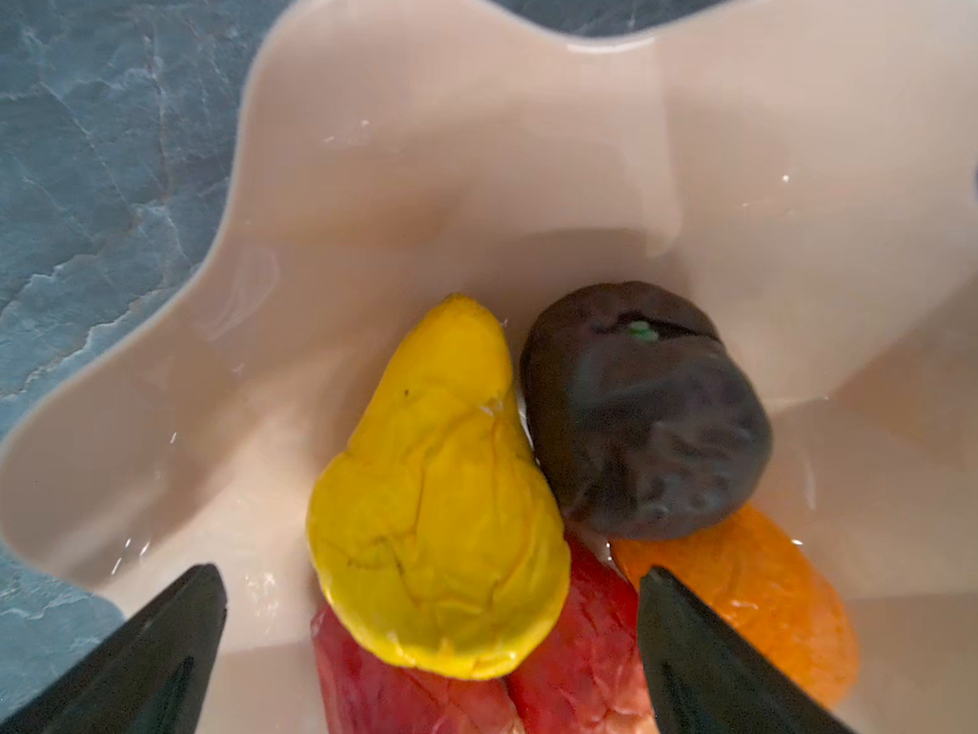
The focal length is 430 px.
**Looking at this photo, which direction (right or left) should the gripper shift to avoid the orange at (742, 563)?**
Left

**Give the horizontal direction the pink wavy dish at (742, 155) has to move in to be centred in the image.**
Left

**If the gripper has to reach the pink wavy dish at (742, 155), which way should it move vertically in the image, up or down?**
Up

